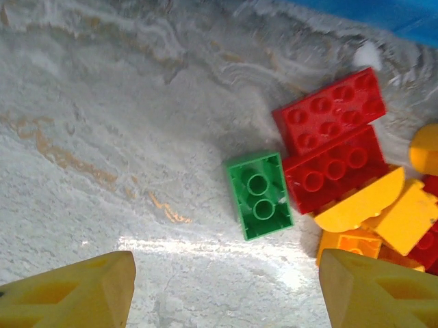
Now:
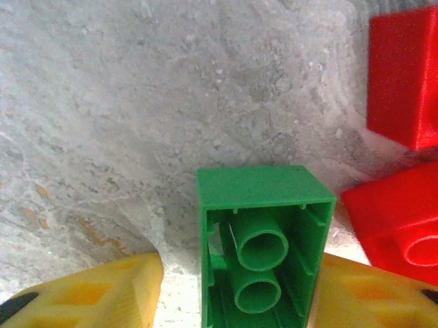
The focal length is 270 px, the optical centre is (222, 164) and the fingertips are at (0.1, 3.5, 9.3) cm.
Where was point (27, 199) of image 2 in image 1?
[127, 184]
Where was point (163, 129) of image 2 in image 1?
[187, 146]
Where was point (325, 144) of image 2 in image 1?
[261, 146]
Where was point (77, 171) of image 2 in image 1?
[150, 168]
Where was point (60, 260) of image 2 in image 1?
[139, 217]
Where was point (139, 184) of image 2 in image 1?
[177, 172]
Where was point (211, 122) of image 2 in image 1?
[207, 141]
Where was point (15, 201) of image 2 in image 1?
[122, 185]
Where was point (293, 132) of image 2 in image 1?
[245, 142]
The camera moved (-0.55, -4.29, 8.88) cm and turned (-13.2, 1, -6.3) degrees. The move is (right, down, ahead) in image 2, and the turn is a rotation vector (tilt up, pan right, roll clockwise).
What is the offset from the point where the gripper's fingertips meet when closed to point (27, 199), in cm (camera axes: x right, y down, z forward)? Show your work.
Match in image 1: (127, 184)
Lens distortion: small
Corrected for the turn = (127, 184) rotated by (13.2, -1, 6.3) degrees = (122, 110)
Disparity in x = 122 - 27 = 95 px
Pixels from centre = 122 - 222 = -100 px
Depth = (focal length · move right - pixels from centre · move ahead) / disparity = (270 · (-0.55) - (-100) · 8.88) / 95 = (-148.5 - (-888)) / 95 = 739.5 / 95 = 7.8 cm
Right of the camera = (x - centre x) · depth / focal length = (27 - 222) · 7.8 / 270 = -5.6 cm
Down from the camera = (y - centre y) · depth / focal length = (199 - 164) · 7.8 / 270 = 1.0 cm
Offset = (right, down, depth) - fingertips = (-5.6, 1.0, 7.8) - (0.1, 3.5, 9.3) = (-5.7, -2.5, -1.5) cm
If I closed now, would that point be between the fingertips? no
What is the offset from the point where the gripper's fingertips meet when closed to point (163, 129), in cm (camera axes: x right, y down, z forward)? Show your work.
Match in image 1: (187, 146)
Lens distortion: small
Corrected for the turn = (187, 146) rotated by (13.2, -1, 6.3) degrees = (186, 77)
Disparity in y = 77 - 129 = -52 px
Pixels from centre = 77 - 164 = -87 px
Depth = (focal length · move down - pixels from centre · move ahead) / disparity = (270 · (-4.29) - (-87) · 8.88) / (-52) = (-1158.3 - (-772.56)) / (-52) = -385.74 / (-52) = 7.4 cm
Right of the camera = (x - centre x) · depth / focal length = (163 - 222) · 7.4 / 270 = -1.6 cm
Down from the camera = (y - centre y) · depth / focal length = (129 - 164) · 7.4 / 270 = -1.0 cm
Offset = (right, down, depth) - fingertips = (-1.6, -1.0, 7.4) - (0.1, 3.5, 9.3) = (-1.7, -4.5, -1.9) cm
If I closed now, would that point be between the fingertips? no
